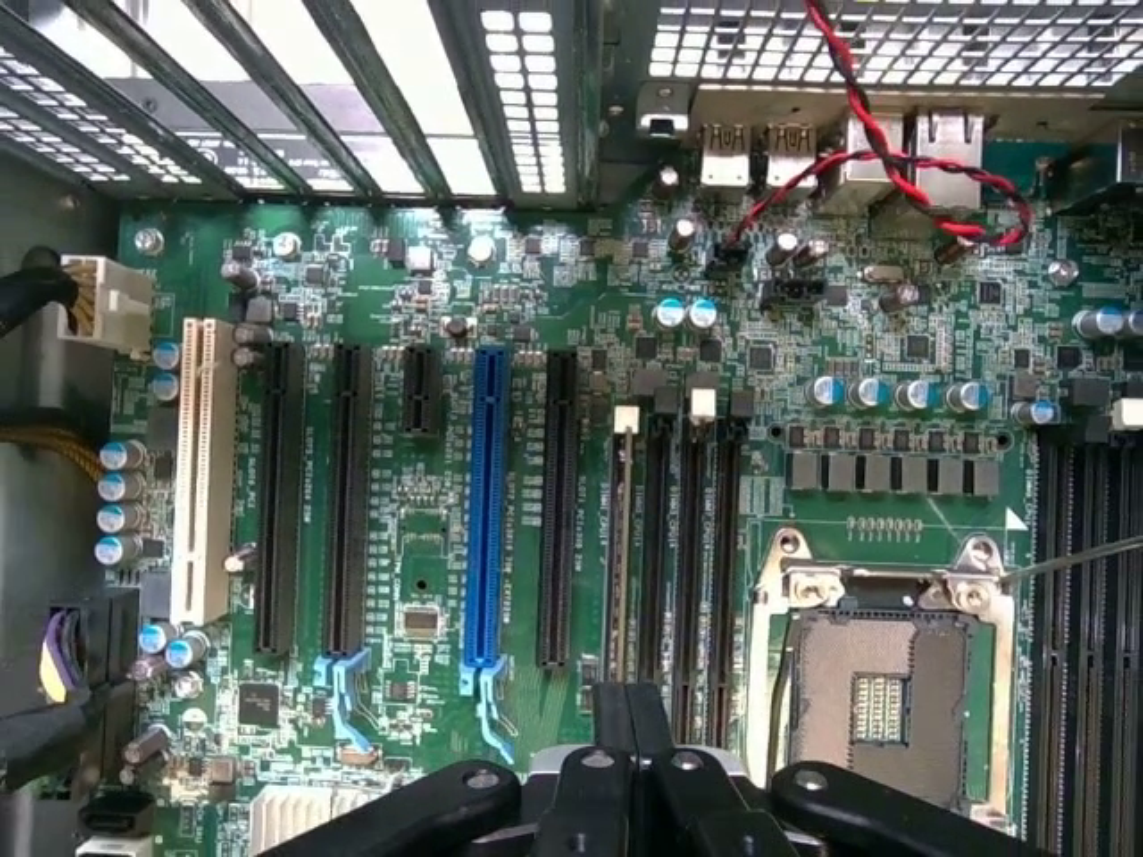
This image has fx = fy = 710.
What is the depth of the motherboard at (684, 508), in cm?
20.7
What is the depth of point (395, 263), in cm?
20.9
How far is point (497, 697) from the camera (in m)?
0.20
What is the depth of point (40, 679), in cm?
19.4
